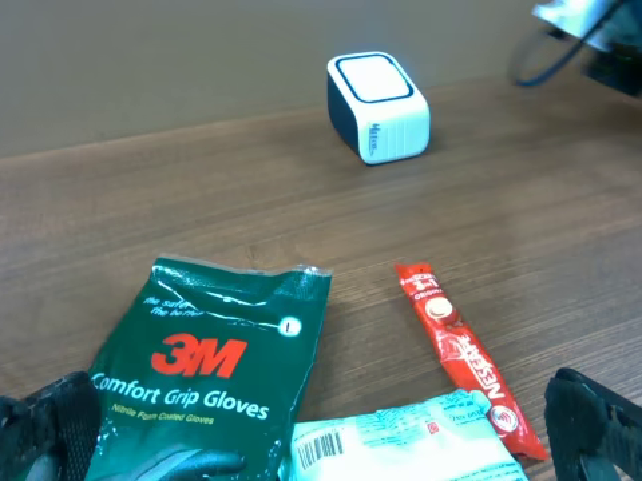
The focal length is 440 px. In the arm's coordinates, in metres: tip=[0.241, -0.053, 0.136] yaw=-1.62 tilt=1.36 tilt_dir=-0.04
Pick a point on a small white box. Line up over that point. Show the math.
Small white box: at (375, 100)
Where the gripper would land: below the picture
Gap right in the picture ≈ 0.050 m
Gap up in the picture ≈ 0.406 m
Picture right, in the arm's axes = (cos(yaw), sin(yaw)) = (cos(-1.62), sin(-1.62)) = (-0.049, -0.999)
Picture up, in the arm's axes = (-sin(yaw), cos(yaw)) = (0.999, -0.049)
Move = gap right * picture right + gap up * picture up = 0.050 * (-0.049, -0.999) + 0.406 * (0.999, -0.049) = (0.403, -0.070) m
New position = tip + move = (0.241, -0.053) + (0.403, -0.070) = (0.644, -0.123) m
Length of the move = sqrt(0.403^2 + (-0.070)^2) = 0.409 m
Lined up before the move (within 0.02 m)? 0.409 >= 0.02, so no
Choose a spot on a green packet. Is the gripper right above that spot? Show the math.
Green packet: at (199, 372)
Where the gripper would land: below the picture
Gap right in the picture ≈ -0.075 m
Gap up in the picture ≈ 0.097 m
Picture right, in the arm's axes = (cos(yaw), sin(yaw)) = (cos(-1.62), sin(-1.62)) = (-0.049, -0.999)
Picture up, in the arm's axes = (-sin(yaw), cos(yaw)) = (0.999, -0.049)
Move = gap right * picture right + gap up * picture up = -0.075 * (-0.049, -0.999) + 0.097 * (0.999, -0.049) = (0.101, 0.070) m
New position = tip + move = (0.241, -0.053) + (0.101, 0.070) = (0.342, 0.017) m
Length of the move = sqrt(0.101^2 + 0.070^2) = 0.123 m
Lined up (within 0.02 m)? 0.123 >= 0.02, so no
